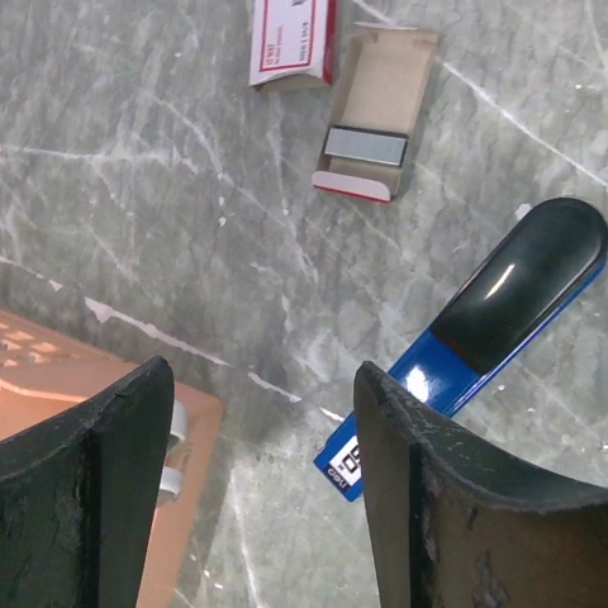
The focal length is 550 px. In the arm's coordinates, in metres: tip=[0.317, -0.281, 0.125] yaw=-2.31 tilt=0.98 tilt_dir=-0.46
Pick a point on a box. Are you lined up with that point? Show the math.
Box: pixel (378, 98)
Spot straight below the gripper: (367, 354)
Gap right in the image ≈ 0.006 m
Gap up in the image ≈ 0.121 m
Image right, in the arm's axes = (cos(yaw), sin(yaw)) = (cos(-2.31), sin(-2.31)) = (-0.674, -0.739)
Image up, in the arm's axes = (-sin(yaw), cos(yaw)) = (0.739, -0.674)
Move = gap right × image right + gap up × image up = 0.006 × (-0.674, -0.739) + 0.121 × (0.739, -0.674) = (0.085, -0.086) m
New position = tip + move = (0.317, -0.281) + (0.085, -0.086) = (0.402, -0.367) m
Length of the move = √(0.085² + (-0.086)²) = 0.121 m
Lined up (within 0.02 m)? 0.121 ≥ 0.02, so no
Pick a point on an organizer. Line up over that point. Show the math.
Organizer: pixel (42, 370)
Spot straight below the gripper: (367, 354)
Gap right in the image ≈ -0.136 m
Gap up in the image ≈ -0.009 m
Image right, in the arm's axes = (cos(yaw), sin(yaw)) = (cos(-2.31), sin(-2.31)) = (-0.674, -0.739)
Image up, in the arm's axes = (-sin(yaw), cos(yaw)) = (0.739, -0.674)
Move = gap right × image right + gap up × image up = -0.136 × (-0.674, -0.739) + (-0.009) × (0.739, -0.674) = (0.085, 0.107) m
New position = tip + move = (0.317, -0.281) + (0.085, 0.107) = (0.402, -0.174) m
Length of the move = √(0.085² + 0.107²) = 0.137 m
Lined up before moving (within 0.02 m)? 0.137 ≥ 0.02, so no
